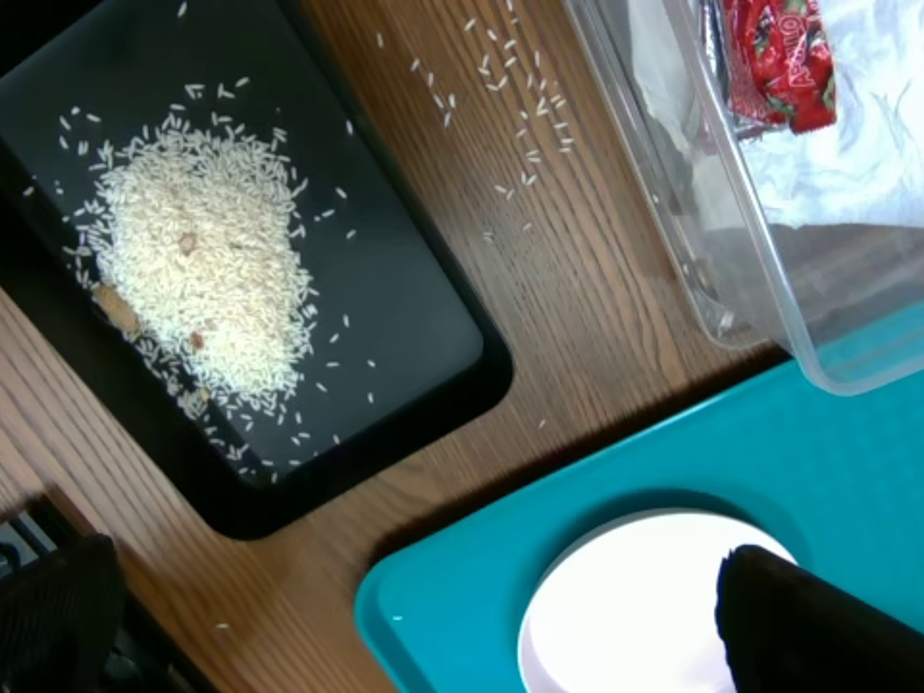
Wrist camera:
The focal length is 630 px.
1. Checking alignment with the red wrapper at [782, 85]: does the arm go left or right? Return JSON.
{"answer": "right"}
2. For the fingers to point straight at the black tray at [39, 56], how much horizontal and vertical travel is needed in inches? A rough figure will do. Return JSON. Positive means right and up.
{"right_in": -7, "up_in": 3}
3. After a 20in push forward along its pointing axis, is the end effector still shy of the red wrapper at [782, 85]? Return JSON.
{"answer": false}
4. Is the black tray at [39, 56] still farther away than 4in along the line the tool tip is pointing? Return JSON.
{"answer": true}
